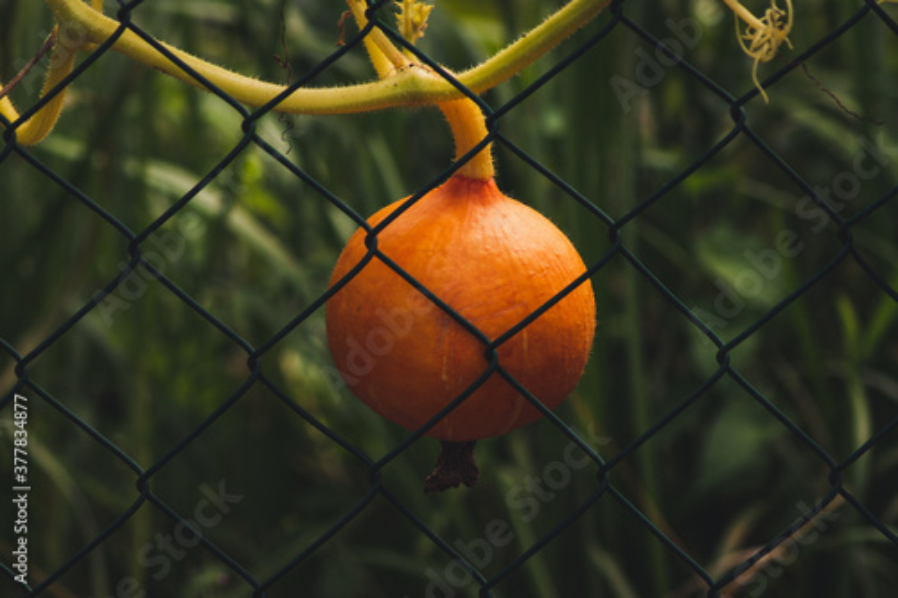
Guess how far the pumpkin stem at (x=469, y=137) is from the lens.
682mm
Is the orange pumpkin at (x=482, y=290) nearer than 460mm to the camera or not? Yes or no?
no
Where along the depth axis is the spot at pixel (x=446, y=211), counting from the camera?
673mm
